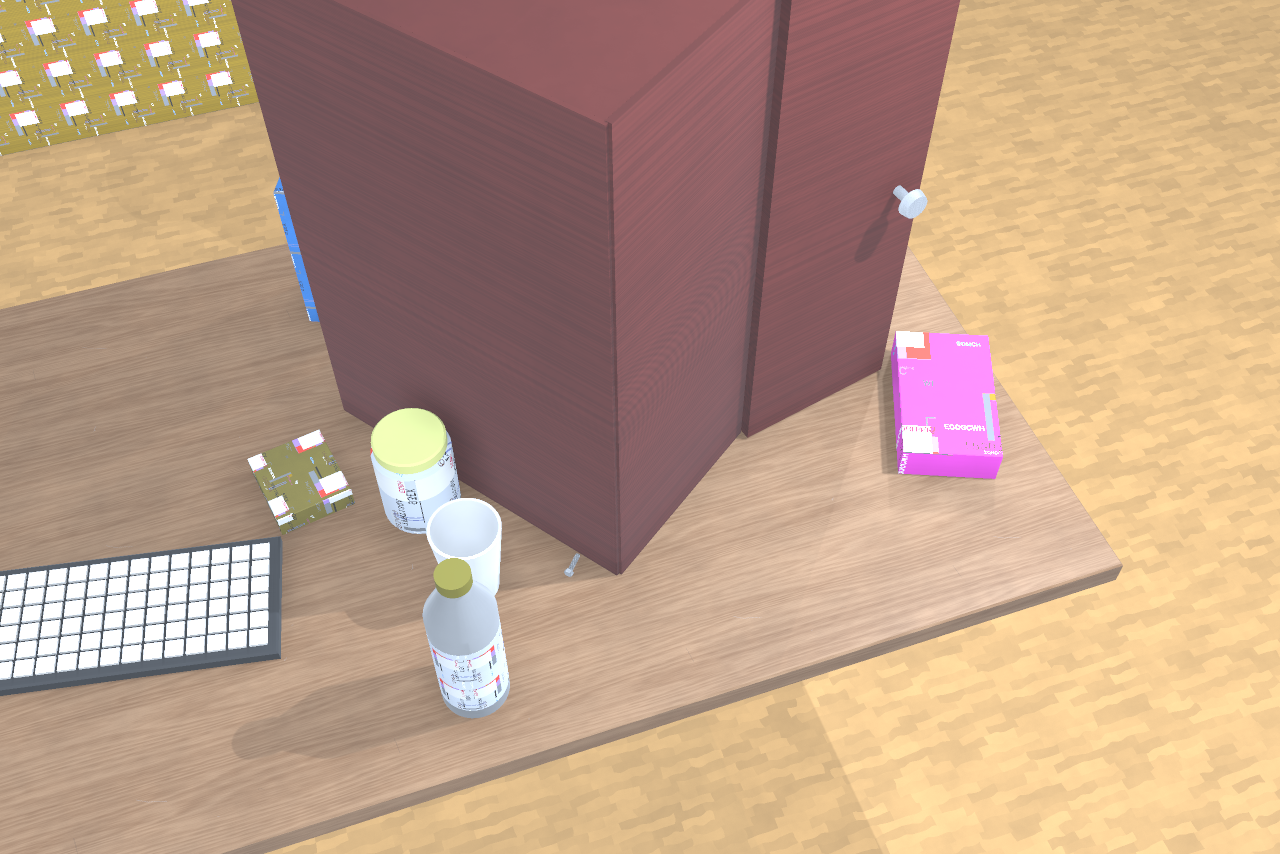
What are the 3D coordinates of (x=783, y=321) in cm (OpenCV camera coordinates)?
(13.7, -10.0, 127.6)

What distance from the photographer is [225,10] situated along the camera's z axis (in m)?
2.602

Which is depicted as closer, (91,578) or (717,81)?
(717,81)

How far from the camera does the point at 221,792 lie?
1.155 metres

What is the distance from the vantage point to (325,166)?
3.636ft

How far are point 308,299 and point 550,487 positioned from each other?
0.405 meters

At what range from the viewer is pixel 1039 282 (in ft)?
8.071

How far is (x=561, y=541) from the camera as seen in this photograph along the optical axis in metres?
1.314

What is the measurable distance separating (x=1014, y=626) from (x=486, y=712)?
107.7cm

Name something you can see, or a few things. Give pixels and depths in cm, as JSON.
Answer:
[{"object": "bottle", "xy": [466, 641], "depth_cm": 109.3}, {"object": "jar", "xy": [413, 467], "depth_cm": 123.5}]

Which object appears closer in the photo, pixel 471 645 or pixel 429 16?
pixel 429 16

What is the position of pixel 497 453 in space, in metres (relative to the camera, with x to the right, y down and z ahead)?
(-0.135, 0.025, 1.270)

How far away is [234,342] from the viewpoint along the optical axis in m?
1.478

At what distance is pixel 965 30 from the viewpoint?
2938 millimetres

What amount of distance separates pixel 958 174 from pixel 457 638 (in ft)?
6.108

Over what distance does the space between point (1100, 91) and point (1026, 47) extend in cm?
19.8

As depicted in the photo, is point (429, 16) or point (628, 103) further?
point (429, 16)

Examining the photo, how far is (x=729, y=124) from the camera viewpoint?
1018mm
